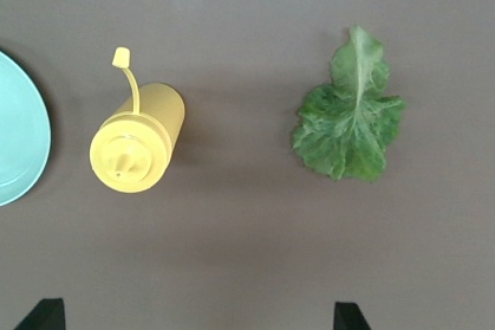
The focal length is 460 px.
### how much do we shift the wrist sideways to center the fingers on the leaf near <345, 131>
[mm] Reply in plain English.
Taken left-right from the claw, the leaf near <345, 131> is located 137 mm right.

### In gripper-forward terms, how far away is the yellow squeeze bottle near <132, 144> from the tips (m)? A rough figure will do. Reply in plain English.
The remaining forward travel before the fingers are even with the yellow squeeze bottle near <132, 144> is 0.20 m.

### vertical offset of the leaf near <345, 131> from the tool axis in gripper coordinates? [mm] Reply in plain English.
The TCP, moving up or down in the gripper's own frame to center on the leaf near <345, 131>, needs to go 36 mm up.

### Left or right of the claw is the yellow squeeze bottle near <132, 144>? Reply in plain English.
In the photo, the yellow squeeze bottle near <132, 144> is found to the left of the gripper.

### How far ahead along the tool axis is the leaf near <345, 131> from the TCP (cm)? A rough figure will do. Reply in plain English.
Along the tool axis, the leaf near <345, 131> sits beyond the tool tip by 35 cm.

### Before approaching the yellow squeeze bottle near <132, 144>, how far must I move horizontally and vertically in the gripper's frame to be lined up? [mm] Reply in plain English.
The in-plane displacement from the gripper axis to the yellow squeeze bottle near <132, 144> amounts to 66 mm left and 39 mm up.

